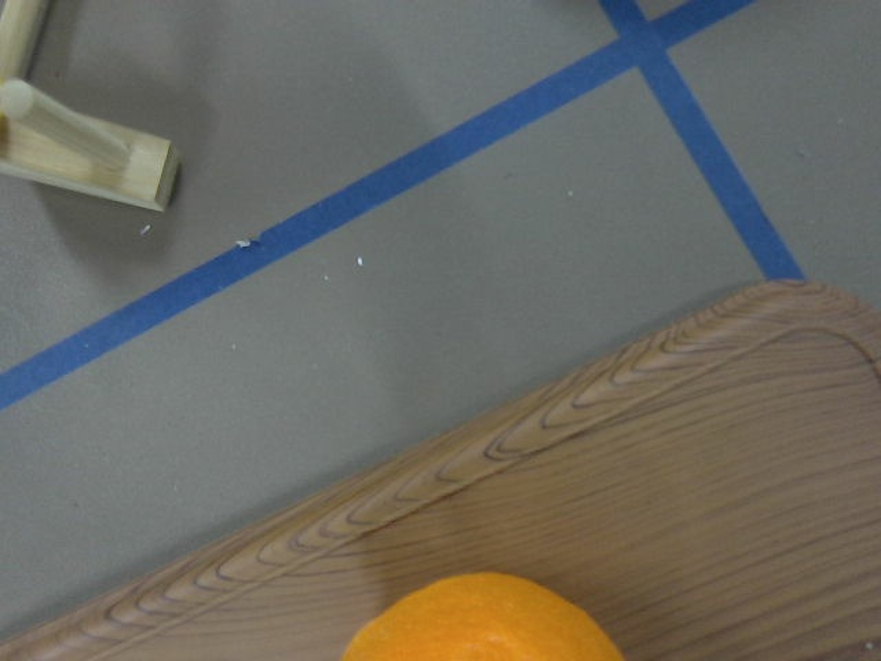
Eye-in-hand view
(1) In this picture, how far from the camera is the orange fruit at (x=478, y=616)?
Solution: 133 millimetres from the camera.
